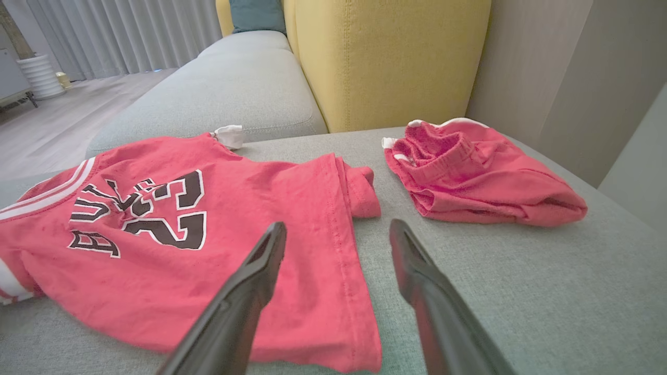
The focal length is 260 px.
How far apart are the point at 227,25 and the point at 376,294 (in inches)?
113.27

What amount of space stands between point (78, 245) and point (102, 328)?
0.354 ft

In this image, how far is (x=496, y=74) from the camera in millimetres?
503

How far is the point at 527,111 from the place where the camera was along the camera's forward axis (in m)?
0.459

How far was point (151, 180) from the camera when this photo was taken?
30.4cm

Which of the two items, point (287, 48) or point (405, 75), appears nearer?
point (405, 75)

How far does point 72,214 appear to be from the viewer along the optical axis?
0.762ft

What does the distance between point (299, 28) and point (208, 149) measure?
1029mm

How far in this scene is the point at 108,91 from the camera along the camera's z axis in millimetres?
2379

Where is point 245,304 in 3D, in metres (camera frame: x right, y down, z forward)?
(-0.025, 0.027, 0.072)

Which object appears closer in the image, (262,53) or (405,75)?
(405,75)

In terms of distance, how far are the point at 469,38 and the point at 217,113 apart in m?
0.552

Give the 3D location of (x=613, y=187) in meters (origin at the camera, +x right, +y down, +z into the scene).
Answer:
(0.606, -0.046, 0.528)

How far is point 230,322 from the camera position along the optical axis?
0.066 metres

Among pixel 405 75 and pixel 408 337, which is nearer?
pixel 408 337

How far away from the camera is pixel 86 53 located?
9.298 feet

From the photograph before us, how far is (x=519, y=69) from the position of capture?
457mm

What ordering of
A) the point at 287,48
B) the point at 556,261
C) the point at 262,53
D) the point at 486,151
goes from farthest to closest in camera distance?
the point at 287,48 → the point at 262,53 → the point at 486,151 → the point at 556,261

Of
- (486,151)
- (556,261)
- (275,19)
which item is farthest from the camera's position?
(275,19)

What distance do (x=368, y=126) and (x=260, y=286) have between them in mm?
529

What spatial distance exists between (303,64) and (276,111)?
0.609m

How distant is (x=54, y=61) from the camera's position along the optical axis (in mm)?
2768

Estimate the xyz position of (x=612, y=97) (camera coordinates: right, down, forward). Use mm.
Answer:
(477, -189, 412)
